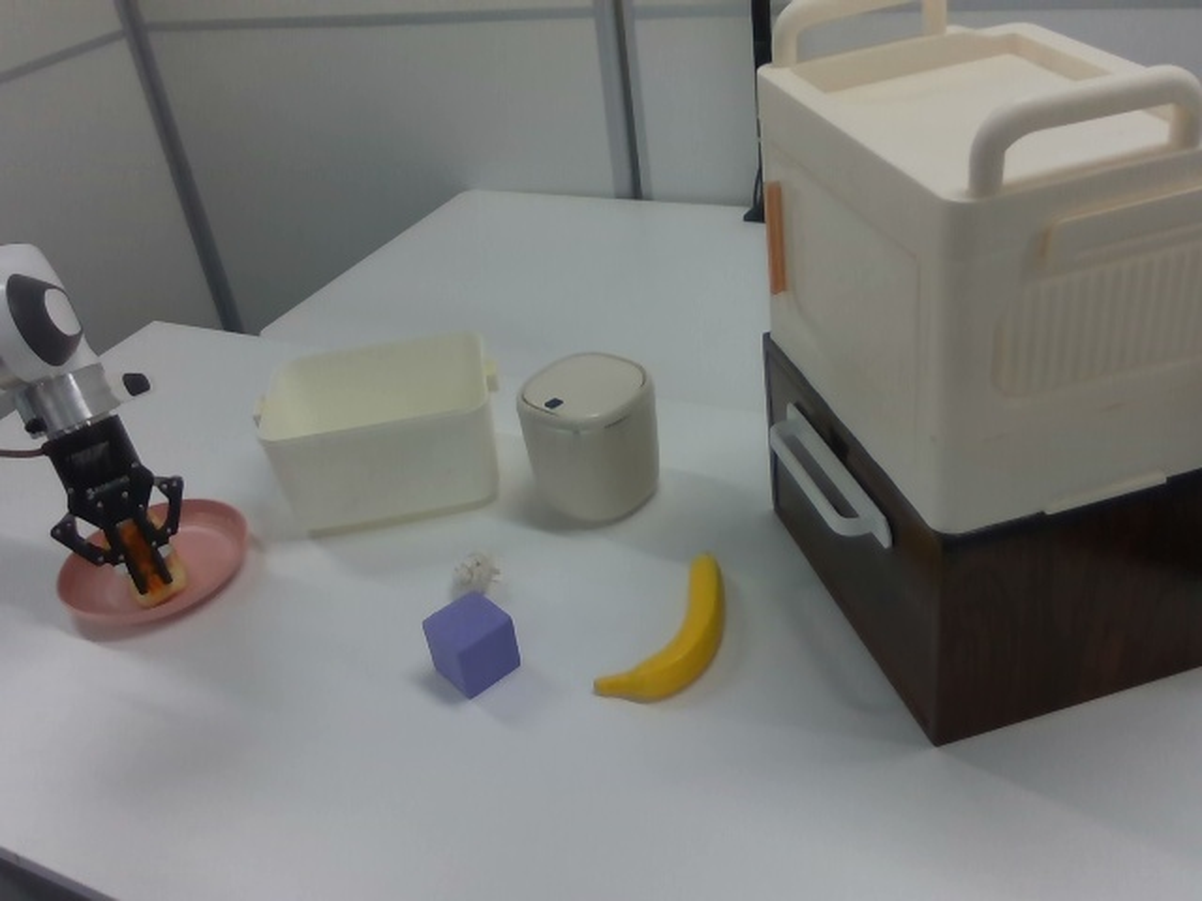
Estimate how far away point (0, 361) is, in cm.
99.4
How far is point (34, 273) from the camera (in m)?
1.074
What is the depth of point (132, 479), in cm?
114.6
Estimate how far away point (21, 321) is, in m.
0.990
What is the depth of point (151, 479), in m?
1.155
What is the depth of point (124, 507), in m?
1.146
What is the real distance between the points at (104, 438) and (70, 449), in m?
0.032
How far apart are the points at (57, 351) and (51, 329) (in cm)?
2.3
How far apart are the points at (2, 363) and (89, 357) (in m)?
0.124
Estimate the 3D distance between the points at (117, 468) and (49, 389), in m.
0.097
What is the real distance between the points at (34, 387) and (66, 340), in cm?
8.1
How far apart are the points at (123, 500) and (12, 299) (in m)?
0.236
